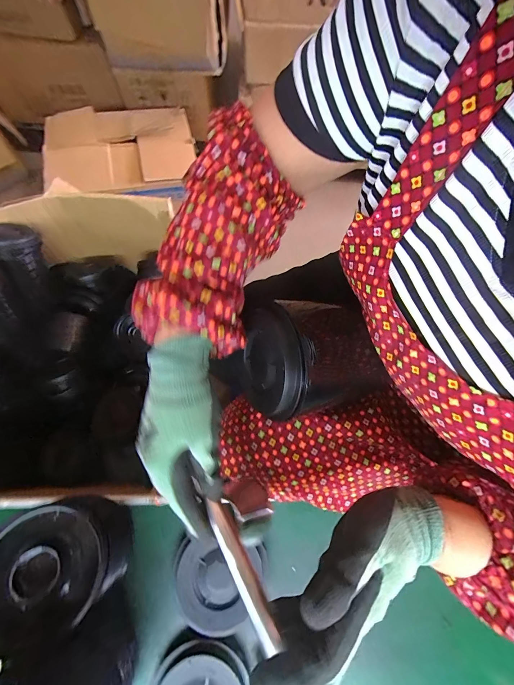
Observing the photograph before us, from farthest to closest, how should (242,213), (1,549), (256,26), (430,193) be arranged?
(256,26), (1,549), (242,213), (430,193)

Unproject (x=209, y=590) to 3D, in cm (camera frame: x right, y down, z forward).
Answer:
(-6.1, 32.0, 35.7)

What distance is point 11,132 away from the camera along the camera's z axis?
4.551 ft

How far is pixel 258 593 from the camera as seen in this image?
22.8 cm

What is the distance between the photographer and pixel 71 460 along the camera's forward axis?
62.4 cm

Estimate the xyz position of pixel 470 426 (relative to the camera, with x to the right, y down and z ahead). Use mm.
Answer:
(162, 64, 210)

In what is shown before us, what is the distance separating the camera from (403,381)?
0.838 ft

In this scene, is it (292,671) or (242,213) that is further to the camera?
(242,213)

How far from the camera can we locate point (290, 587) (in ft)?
1.208

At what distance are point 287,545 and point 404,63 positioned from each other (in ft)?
1.725

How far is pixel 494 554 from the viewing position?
20.6 cm

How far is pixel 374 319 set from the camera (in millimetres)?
260

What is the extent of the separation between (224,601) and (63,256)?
35.99 inches

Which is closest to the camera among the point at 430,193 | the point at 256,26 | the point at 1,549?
the point at 430,193

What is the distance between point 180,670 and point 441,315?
0.482 m

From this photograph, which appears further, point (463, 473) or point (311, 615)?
point (463, 473)

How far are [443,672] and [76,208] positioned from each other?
1.084 metres

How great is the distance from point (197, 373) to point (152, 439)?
0.064 m

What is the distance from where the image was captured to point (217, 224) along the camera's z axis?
0.780 ft

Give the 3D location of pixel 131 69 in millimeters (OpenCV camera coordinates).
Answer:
(-525, -1138, 1154)

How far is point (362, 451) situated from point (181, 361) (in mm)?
238

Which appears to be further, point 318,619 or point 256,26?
point 256,26

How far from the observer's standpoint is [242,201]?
250 millimetres
